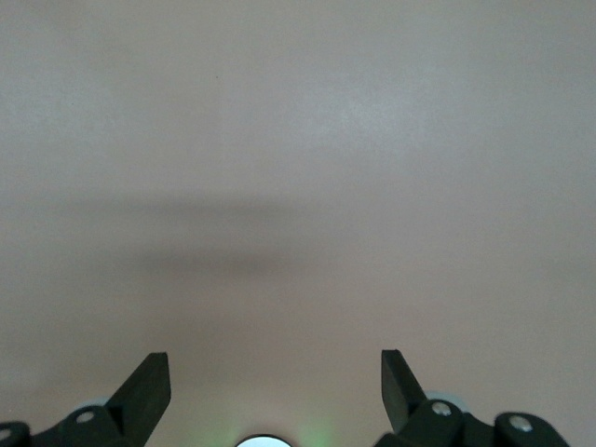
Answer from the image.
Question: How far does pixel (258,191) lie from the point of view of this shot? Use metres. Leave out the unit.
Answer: 0.618

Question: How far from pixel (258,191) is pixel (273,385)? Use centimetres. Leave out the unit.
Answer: 37.1

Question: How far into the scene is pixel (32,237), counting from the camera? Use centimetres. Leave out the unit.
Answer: 63.4

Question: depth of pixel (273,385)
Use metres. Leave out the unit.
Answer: 0.687

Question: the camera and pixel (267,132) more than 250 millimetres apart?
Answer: Yes

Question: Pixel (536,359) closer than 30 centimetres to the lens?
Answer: No

